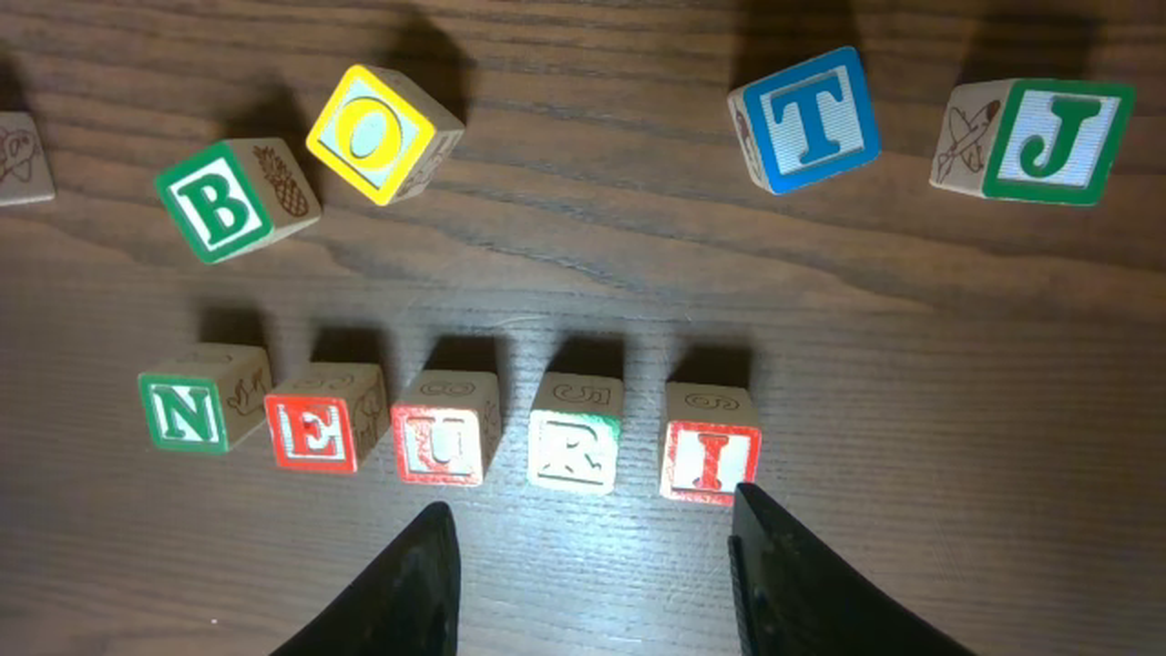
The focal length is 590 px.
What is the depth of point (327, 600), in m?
0.270
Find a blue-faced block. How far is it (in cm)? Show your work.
Pixel: (804, 115)
Opposite edges: (788, 70), (826, 177)
Size in pixels = sqrt((826 - 788)^2 + (177 - 70)^2) = 114 px
Actual size ≈ 3.0 cm
Depth = focal length * actual size / size in pixels = 590 * 3.0 / 114 = 15.5 cm
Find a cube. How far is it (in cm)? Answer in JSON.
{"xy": [387, 135], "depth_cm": 16.8}
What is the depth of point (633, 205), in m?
0.197
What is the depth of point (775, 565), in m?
0.072
